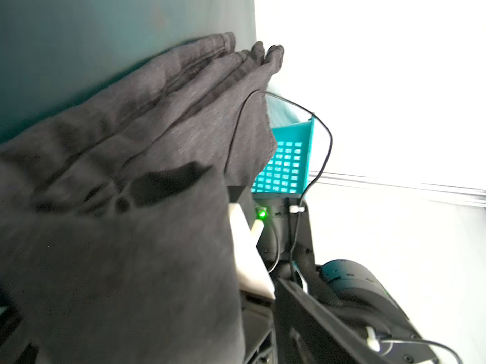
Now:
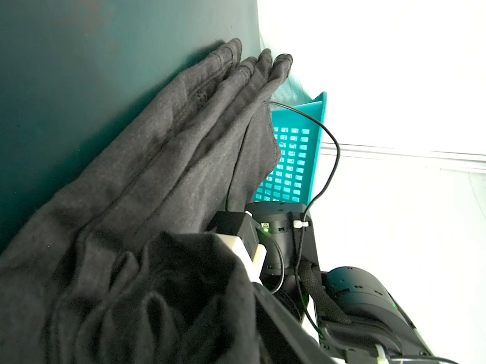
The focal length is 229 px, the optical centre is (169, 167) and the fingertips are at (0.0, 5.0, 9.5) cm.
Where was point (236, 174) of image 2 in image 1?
[231, 156]
